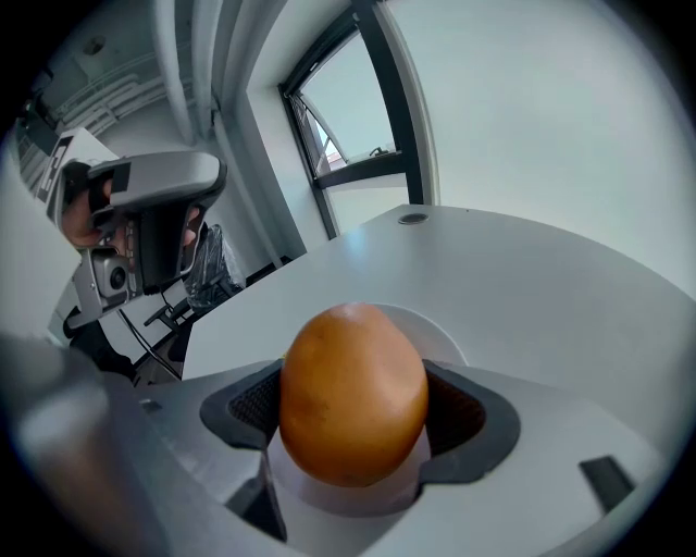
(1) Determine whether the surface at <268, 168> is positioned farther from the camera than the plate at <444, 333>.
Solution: yes
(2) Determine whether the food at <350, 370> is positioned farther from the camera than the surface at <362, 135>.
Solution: no
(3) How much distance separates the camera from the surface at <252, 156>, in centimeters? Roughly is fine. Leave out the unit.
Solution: 128
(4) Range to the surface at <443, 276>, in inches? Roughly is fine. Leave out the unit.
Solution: 7
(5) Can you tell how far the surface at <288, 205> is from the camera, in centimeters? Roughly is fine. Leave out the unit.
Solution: 121
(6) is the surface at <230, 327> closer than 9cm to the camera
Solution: no
